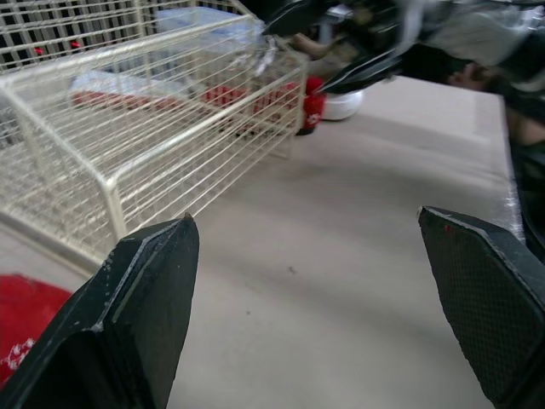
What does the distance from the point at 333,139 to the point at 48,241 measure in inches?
13.09

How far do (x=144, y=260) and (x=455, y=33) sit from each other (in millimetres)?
347

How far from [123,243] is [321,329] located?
0.574ft

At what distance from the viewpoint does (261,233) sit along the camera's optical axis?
0.945 ft

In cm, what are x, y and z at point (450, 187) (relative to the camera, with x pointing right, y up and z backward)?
(19.7, 1.5, -37.3)

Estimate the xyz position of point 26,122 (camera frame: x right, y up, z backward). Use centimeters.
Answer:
(-14.3, 4.5, -19.1)

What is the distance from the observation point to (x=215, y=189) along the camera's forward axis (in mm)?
326

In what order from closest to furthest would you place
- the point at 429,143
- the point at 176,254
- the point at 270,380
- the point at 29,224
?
the point at 176,254 → the point at 270,380 → the point at 29,224 → the point at 429,143

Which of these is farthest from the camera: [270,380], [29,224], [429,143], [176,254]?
[429,143]

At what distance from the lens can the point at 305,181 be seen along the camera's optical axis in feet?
1.168

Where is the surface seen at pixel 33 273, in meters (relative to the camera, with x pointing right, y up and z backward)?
(-0.169, -0.051, -0.231)

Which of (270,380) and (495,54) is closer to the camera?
(270,380)

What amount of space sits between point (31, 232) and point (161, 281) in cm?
27.3

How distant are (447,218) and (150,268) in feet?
0.234

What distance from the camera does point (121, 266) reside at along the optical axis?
65 mm

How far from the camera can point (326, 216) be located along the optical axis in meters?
0.313

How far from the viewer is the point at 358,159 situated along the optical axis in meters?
0.403

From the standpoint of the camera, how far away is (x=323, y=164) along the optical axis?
1.269 ft

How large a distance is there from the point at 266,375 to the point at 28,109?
0.647ft

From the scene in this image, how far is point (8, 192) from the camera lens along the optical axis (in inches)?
11.31

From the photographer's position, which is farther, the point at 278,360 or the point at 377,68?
the point at 377,68

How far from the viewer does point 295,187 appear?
1.135 feet

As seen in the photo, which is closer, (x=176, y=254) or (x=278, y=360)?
(x=176, y=254)
